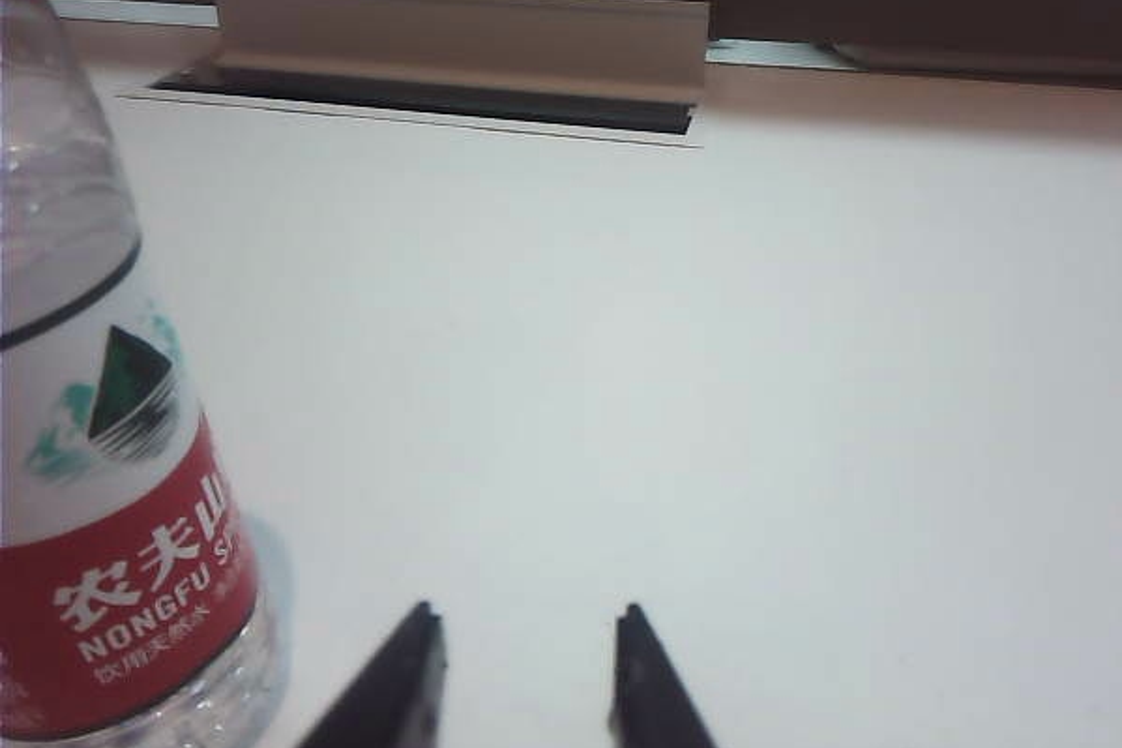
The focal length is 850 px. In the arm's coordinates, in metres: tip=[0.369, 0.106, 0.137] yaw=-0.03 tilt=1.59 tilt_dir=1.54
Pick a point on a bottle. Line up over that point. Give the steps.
Bottle: pixel (135, 612)
Going straight down, the gripper lands: below the image
Error right in the image ≈ -0.083 m
Error up in the image ≈ 0.048 m
Image right, in the arm's axes = (cos(yaw), sin(yaw)) = (cos(-0.03), sin(-0.03)) = (1.000, -0.030)
Image up, in the arm's axes = (-sin(yaw), cos(yaw)) = (0.030, 1.000)
Move = error right × image right + error up × image up = -0.083 × (1.000, -0.030) + 0.048 × (0.030, 1.000) = (-0.082, 0.050) m
Goal = tip + move = (0.369, 0.106) + (-0.082, 0.050) = (0.287, 0.156) m
Distance to move = √((-0.082)² + 0.050²) = 0.096 m
Lined up to begin with (within 0.02 m)? 0.096 ≥ 0.02, so no
